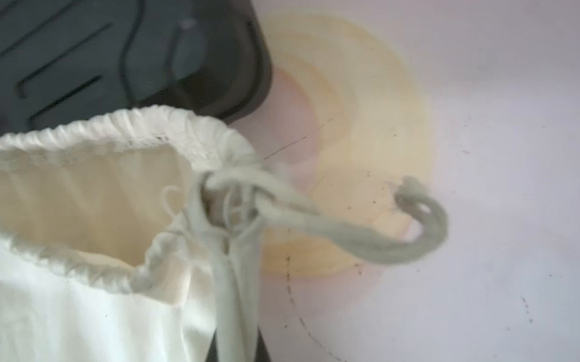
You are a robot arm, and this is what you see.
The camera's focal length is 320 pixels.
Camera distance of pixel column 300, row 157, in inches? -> approx. 7.7 in
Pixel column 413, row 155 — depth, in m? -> approx. 0.189 m
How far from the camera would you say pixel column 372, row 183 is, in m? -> approx. 0.194 m
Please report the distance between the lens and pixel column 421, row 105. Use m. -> approx. 0.185 m
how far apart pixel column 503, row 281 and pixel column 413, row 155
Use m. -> approx. 0.076 m
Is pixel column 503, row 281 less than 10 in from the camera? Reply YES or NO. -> YES
